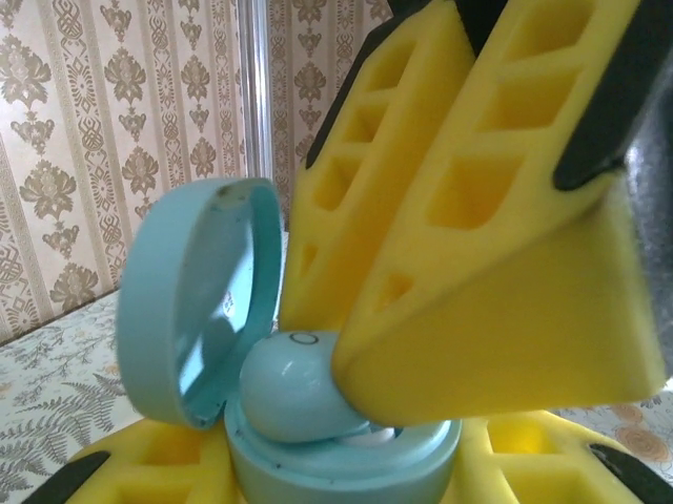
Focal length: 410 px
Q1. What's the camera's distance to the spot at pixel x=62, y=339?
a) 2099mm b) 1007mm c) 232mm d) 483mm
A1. d)

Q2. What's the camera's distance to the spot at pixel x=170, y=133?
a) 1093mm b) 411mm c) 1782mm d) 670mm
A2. d)

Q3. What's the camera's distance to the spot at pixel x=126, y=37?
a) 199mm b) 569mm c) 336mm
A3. b)

